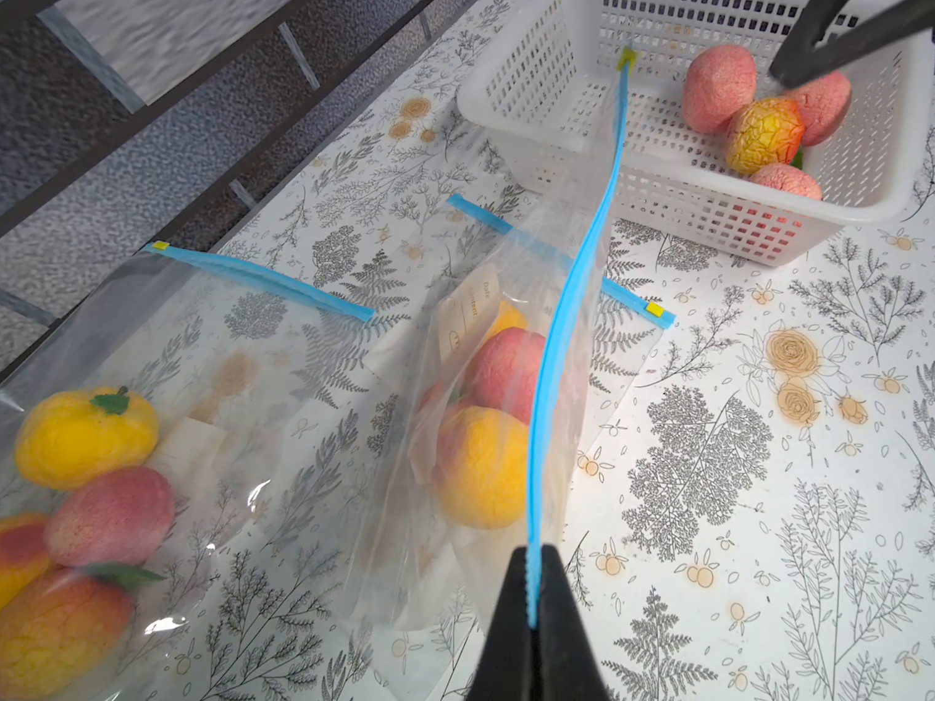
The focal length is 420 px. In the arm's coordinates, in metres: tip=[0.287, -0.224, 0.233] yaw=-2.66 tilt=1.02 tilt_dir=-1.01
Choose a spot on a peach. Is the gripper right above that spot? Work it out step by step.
Peach: at (109, 524)
Where the gripper would land: (569, 587)
Gap right in the image ≈ -0.297 m
Gap up in the image ≈ 0.034 m
Image right, in the arm's axes = (cos(yaw), sin(yaw)) = (cos(-2.66), sin(-2.66)) = (-0.886, -0.463)
Image up, in the arm's axes = (-sin(yaw), cos(yaw)) = (0.463, -0.886)
Move = gap right × image right + gap up × image up = -0.297 × (-0.886, -0.463) + 0.034 × (0.463, -0.886) = (0.279, 0.107) m
Goal = tip + move = (0.287, -0.224) + (0.279, 0.107) = (0.566, -0.117) m
Distance to move = √(0.279² + 0.107²) = 0.299 m
Lined up (within 0.02 m)? 0.299 ≥ 0.02, so no
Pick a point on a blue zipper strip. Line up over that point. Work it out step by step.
Blue zipper strip: at (252, 275)
Where the gripper would land: (569, 587)
Gap right in the image ≈ -0.289 m
Gap up in the image ≈ 0.245 m
Image right, in the arm's axes = (cos(yaw), sin(yaw)) = (cos(-2.66), sin(-2.66)) = (-0.886, -0.463)
Image up, in the arm's axes = (-sin(yaw), cos(yaw)) = (0.463, -0.886)
Move = gap right × image right + gap up × image up = -0.289 × (-0.886, -0.463) + 0.245 × (0.463, -0.886) = (0.369, -0.083) m
Goal = tip + move = (0.287, -0.224) + (0.369, -0.083) = (0.656, -0.307) m
Distance to move = √(0.369² + (-0.083)²) = 0.378 m
Lined up before moving (within 0.02 m)? 0.378 ≥ 0.02, so no
